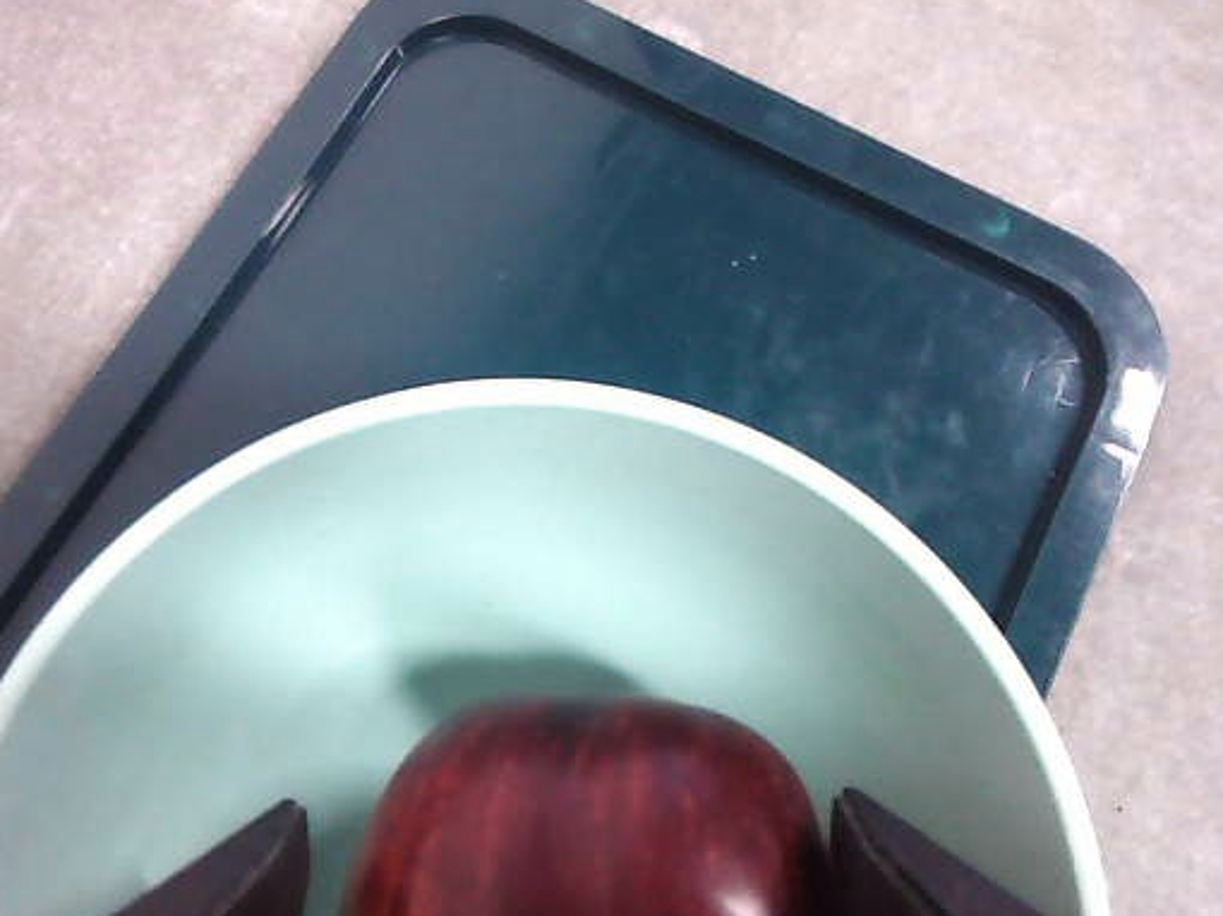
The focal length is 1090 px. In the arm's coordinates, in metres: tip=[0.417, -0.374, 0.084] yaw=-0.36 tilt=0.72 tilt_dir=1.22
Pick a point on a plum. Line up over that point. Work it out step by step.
Plum: at (591, 912)
Going straight down, the gripper lands at: (583, 826)
Offset right in the image ≈ 0.001 m
Offset up in the image ≈ -0.010 m
Image right, in the arm's axes = (cos(yaw), sin(yaw)) = (cos(-0.36), sin(-0.36)) = (0.936, -0.352)
Image up, in the arm's axes = (-sin(yaw), cos(yaw)) = (0.352, 0.936)
Move = offset right × image right + offset up × image up = 0.001 × (0.936, -0.352) + (-0.010) × (0.352, 0.936) = (-0.003, -0.010) m
Target = tip + move = (0.417, -0.374) + (-0.003, -0.010) = (0.414, -0.384) m
Length of the move = √((-0.003)² + (-0.010)²) = 0.010 m
Lined up before moving (within 0.02 m)? 0.010 < 0.02, so yes
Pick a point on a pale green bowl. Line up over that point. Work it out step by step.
Pale green bowl: at (511, 540)
Going straight down, the gripper lands at: (583, 826)
Offset right in the image ≈ -0.010 m
Offset up in the image ≈ 0.043 m
Image right, in the arm's axes = (cos(yaw), sin(yaw)) = (cos(-0.36), sin(-0.36)) = (0.936, -0.352)
Image up, in the arm's axes = (-sin(yaw), cos(yaw)) = (0.352, 0.936)
Move = offset right × image right + offset up × image up = -0.010 × (0.936, -0.352) + 0.043 × (0.352, 0.936) = (0.006, 0.044) m
Target = tip + move = (0.417, -0.374) + (0.006, 0.044) = (0.423, -0.330) m
Length of the move = √(0.006² + 0.044²) = 0.044 m
Lined up before moving (within 0.02 m)? 0.044 ≥ 0.02, so no
